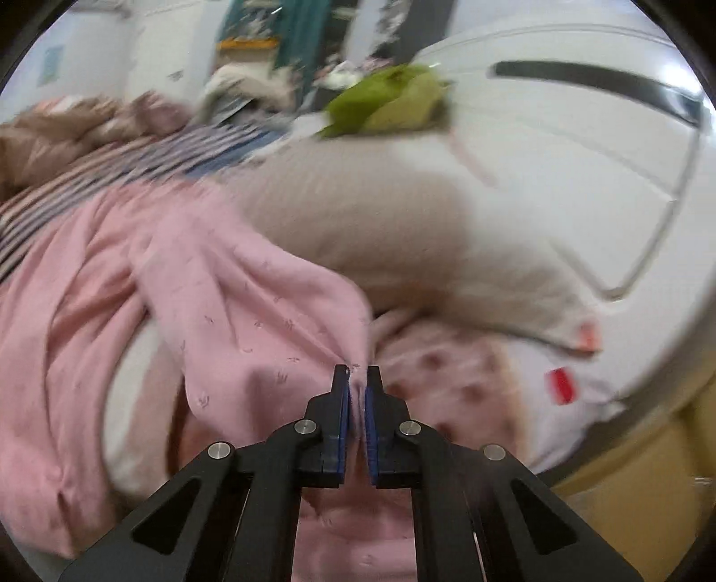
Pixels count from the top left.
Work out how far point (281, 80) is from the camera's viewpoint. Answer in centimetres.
Point (281, 80) sits about 194.0 cm away.
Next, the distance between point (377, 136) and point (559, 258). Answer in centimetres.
51.0 cm
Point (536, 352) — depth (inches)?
About 8.2 in.
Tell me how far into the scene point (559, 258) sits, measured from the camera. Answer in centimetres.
22.8 cm from the camera.
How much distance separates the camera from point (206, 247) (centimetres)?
Somewhere near 18.1 cm.
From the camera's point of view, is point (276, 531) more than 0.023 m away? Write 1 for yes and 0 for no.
1
